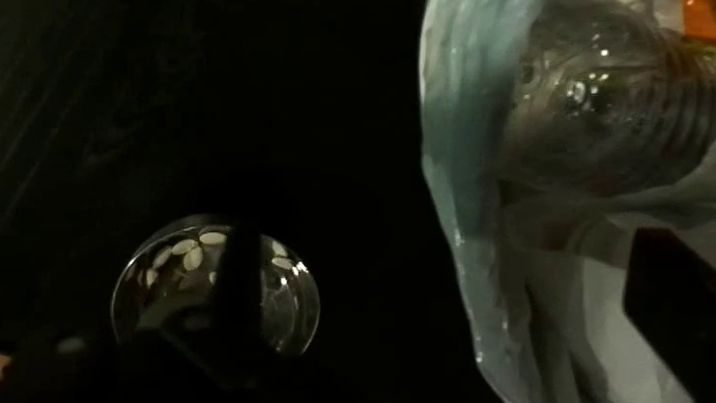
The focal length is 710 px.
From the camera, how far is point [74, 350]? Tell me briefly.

Approximately 10.7 cm.

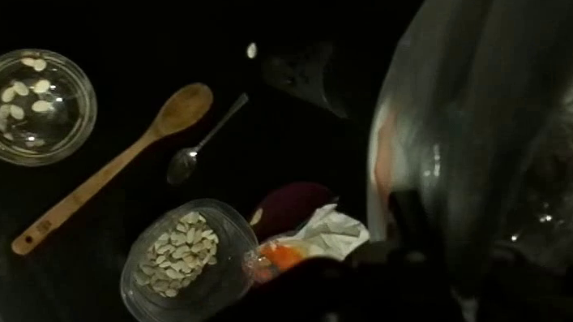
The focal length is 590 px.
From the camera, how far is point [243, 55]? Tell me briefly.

Approximately 82.8 cm.

